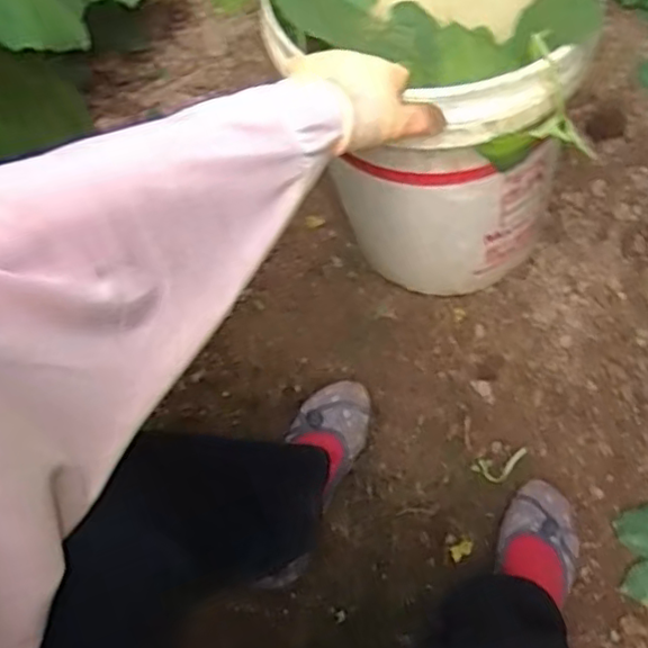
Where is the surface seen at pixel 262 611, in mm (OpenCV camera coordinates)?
(-67, 323, 774)

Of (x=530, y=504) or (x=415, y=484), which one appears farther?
(x=415, y=484)

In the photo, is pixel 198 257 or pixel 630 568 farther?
pixel 630 568

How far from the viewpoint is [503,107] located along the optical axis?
571 mm

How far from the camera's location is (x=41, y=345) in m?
0.351

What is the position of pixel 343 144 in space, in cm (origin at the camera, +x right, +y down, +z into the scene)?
(1.6, -12.7, 50.4)

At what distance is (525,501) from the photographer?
2.393 feet

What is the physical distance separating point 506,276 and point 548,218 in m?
0.111

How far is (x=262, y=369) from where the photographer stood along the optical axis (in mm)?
895

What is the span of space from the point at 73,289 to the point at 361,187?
41.1 centimetres

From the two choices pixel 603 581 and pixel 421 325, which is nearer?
pixel 603 581

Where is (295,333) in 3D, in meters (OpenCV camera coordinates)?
(-0.033, 0.014, 0.905)

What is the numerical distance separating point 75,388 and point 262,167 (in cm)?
17.7

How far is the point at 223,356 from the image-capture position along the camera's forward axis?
35.81 inches

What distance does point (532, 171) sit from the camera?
0.698m

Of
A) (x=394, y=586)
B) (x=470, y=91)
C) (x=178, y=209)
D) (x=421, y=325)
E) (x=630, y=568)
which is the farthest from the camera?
(x=421, y=325)

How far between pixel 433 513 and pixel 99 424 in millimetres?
510

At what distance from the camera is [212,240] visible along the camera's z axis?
428 millimetres

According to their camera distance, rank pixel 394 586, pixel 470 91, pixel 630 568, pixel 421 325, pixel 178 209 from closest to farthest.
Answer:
pixel 178 209
pixel 470 91
pixel 630 568
pixel 394 586
pixel 421 325

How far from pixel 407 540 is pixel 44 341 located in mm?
541

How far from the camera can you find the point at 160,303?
16.25 inches

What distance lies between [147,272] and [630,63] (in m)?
0.815

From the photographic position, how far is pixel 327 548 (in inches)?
31.45
